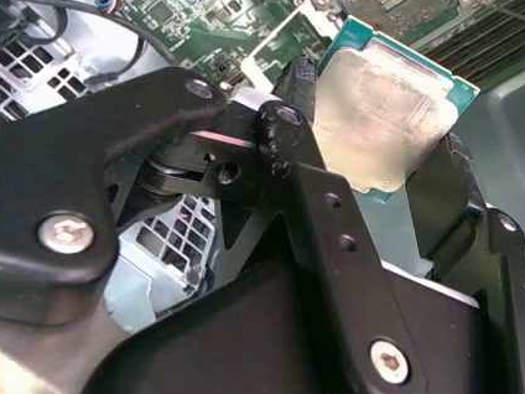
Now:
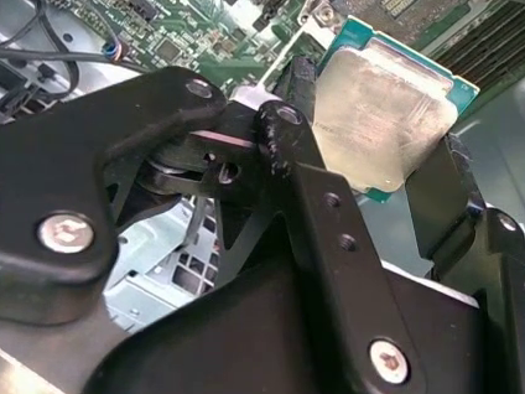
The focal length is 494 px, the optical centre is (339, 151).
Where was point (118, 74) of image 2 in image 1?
[106, 29]
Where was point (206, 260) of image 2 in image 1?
[170, 225]
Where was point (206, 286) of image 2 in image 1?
[168, 250]
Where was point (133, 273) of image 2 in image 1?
hidden
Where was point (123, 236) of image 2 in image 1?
hidden
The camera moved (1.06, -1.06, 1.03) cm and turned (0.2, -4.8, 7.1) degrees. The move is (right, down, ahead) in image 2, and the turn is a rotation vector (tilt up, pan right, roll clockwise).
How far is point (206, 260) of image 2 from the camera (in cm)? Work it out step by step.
Match in image 1: (170, 225)
Lens distortion: small
Corrected for the turn = (170, 225) rotated by (-0.2, 4.8, -7.1) degrees = (225, 242)
Disparity in x = 225 − 206 = 19 px
Pixels from centre = 225 − 339 = -114 px
Depth = (focal length × move right − pixels from centre × move ahead) ÷ disparity = (494 × 1.06 − (-114) × 1.03) ÷ 19 = (523.64 − (-117.42)) ÷ 19 = 641.06 ÷ 19 = 33.7 cm
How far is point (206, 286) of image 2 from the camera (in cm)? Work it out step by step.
Match in image 1: (168, 250)
Lens distortion: small
Corrected for the turn = (168, 250) rotated by (-0.2, 4.8, -7.1) degrees = (226, 267)
Disparity in x = 226 − 206 = 20 px
Pixels from centre = 226 − 339 = -113 px
Depth = (focal length × move right − pixels from centre × move ahead) ÷ disparity = (494 × 1.06 − (-113) × 1.03) ÷ 20 = (523.64 − (-116.39)) ÷ 20 = 640.03 ÷ 20 = 32.0 cm
